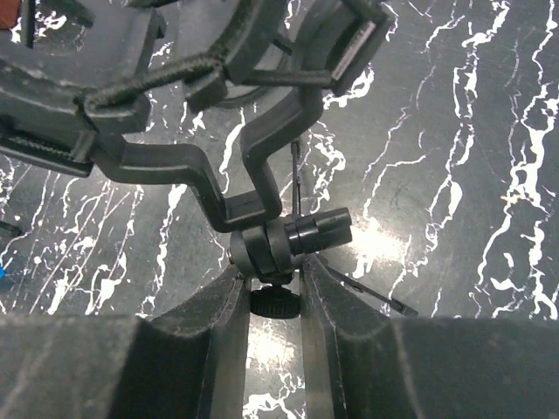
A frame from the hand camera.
How far apart are the spot at pixel (x=382, y=77) and the spot at pixel (x=71, y=216) in real space, point to point, in inches? -> 13 inches
how far away is the spot at pixel (x=522, y=55) from the camera in this shot
(in inches) -> 11 inches
I want to know how far the spot at pixel (x=382, y=77) is from the camera. (in inches) -> 12 inches
